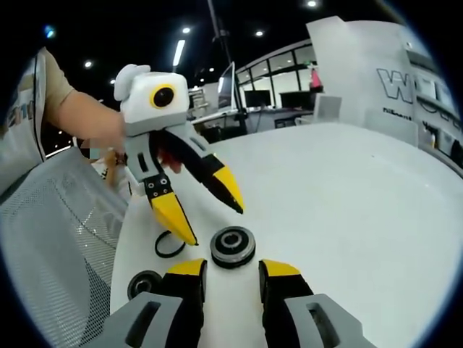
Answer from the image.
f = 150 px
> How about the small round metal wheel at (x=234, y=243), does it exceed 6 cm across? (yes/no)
no
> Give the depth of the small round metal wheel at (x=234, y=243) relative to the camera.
approximately 0.131 m
